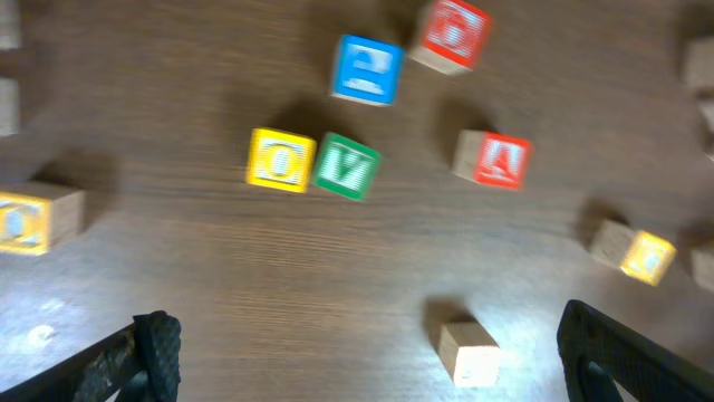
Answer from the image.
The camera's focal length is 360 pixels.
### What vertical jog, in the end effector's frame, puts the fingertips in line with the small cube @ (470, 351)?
down 124 mm

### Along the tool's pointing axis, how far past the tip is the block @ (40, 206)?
92 mm

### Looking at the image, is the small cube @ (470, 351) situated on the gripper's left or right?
right

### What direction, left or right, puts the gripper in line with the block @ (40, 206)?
left

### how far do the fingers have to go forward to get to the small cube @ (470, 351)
102 mm

